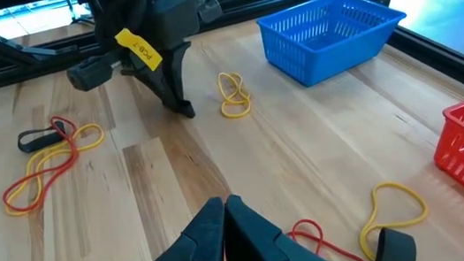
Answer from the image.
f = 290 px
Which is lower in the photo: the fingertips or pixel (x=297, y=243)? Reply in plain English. In the photo, pixel (x=297, y=243) appears lower than the fingertips.
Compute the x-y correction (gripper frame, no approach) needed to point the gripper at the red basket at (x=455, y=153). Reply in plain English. Move 20.9 centimeters right and 2.5 centimeters down.
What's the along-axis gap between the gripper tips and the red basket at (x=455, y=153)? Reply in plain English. 13.5 centimeters from the fingertips.
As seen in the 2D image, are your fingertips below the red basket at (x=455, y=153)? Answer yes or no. Yes.
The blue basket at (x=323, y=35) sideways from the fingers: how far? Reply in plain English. Estimate: 18.4 centimeters right.
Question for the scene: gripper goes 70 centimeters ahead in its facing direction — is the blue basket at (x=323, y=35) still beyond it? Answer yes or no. No
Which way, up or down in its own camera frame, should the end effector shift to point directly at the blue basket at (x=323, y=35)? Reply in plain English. Go up.
